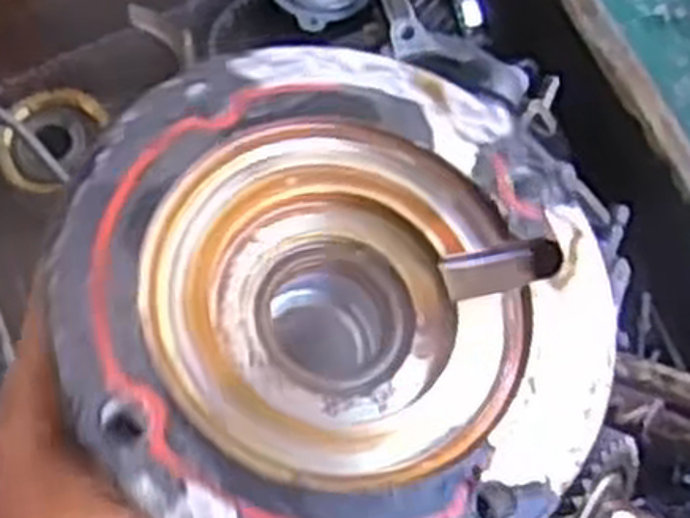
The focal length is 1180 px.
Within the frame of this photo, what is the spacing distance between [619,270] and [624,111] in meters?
0.12

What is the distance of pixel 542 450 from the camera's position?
231 millimetres

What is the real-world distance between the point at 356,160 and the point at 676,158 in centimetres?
50.9

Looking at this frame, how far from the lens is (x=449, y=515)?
0.22 meters

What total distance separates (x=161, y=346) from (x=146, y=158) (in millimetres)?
39

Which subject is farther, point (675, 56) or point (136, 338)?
point (675, 56)

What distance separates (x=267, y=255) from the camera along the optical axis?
0.25 meters

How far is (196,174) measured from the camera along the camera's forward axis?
0.787 ft

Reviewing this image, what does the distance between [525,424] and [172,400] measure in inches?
2.73

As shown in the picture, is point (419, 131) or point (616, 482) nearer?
point (419, 131)

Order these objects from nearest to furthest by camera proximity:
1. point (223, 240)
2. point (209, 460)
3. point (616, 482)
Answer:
1. point (209, 460)
2. point (223, 240)
3. point (616, 482)

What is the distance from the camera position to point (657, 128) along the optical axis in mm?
726

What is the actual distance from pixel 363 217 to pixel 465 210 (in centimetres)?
2.1

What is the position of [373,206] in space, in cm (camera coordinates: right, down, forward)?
(0.6, -1.1, 25.0)

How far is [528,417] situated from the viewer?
0.23m

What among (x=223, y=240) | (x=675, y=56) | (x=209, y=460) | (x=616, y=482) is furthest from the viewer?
(x=675, y=56)

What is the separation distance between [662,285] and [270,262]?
1.791 ft

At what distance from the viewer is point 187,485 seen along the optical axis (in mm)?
212

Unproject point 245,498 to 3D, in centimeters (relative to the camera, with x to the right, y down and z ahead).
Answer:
(-1.8, 4.4, 21.4)

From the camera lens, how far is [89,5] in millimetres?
874

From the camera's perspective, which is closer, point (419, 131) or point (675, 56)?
point (419, 131)

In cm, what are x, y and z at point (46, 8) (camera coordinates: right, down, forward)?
(-21.6, -18.1, 86.5)

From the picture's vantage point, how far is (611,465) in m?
0.58
